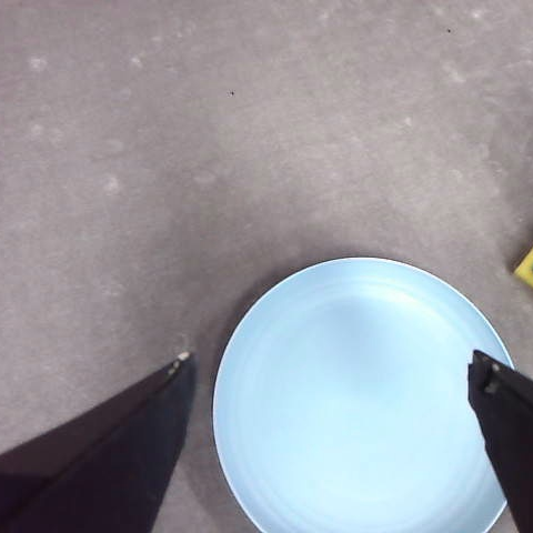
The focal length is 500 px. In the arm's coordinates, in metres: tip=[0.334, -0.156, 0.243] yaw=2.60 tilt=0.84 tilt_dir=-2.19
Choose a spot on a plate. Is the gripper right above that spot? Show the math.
Plate: pixel (348, 430)
Where the gripper would land: (306, 475)
Offset right in the image ~ 0.027 m
Offset up in the image ~ 0.028 m
Image right, in the arm's axes = (cos(yaw), sin(yaw)) = (cos(2.60), sin(2.60)) = (-0.857, 0.516)
Image up, in the arm's axes = (-sin(yaw), cos(yaw)) = (-0.516, -0.857)
Move = offset right * image right + offset up * image up = 0.027 * (-0.857, 0.516) + 0.028 * (-0.516, -0.857) = (-0.038, -0.010) m
New position = tip + move = (0.334, -0.156) + (-0.038, -0.010) = (0.296, -0.166) m
Length of the move = sqrt((-0.038)**2 + (-0.010)**2) = 0.039 m
Lined up (within 0.02 m)? 0.039 >= 0.02, so no
